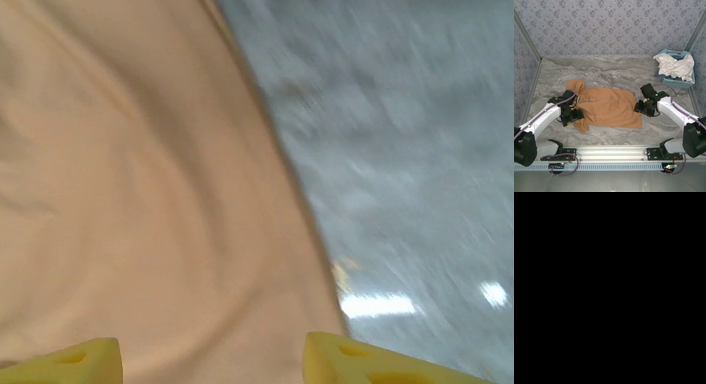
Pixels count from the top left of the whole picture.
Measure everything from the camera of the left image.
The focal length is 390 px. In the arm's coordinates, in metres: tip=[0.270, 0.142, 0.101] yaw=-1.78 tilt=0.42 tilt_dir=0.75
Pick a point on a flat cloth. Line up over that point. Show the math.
Flat cloth: at (88, 167)
Spot straight below the gripper: (277, 249)
Error right in the image ≈ -0.094 m
Error up in the image ≈ 0.035 m
Image right, in the arm's axes = (cos(yaw), sin(yaw)) = (cos(-1.78), sin(-1.78)) = (-0.208, -0.978)
Image up, in the arm's axes = (-sin(yaw), cos(yaw)) = (0.978, -0.208)
Move = error right × image right + error up × image up = -0.094 × (-0.208, -0.978) + 0.035 × (0.978, -0.208) = (0.054, 0.085) m
Target = tip + move = (0.270, 0.142) + (0.054, 0.085) = (0.324, 0.227) m
Distance to move = √(0.054² + 0.085²) = 0.101 m
Lined up already (within 0.02 m)? 0.101 ≥ 0.02, so no
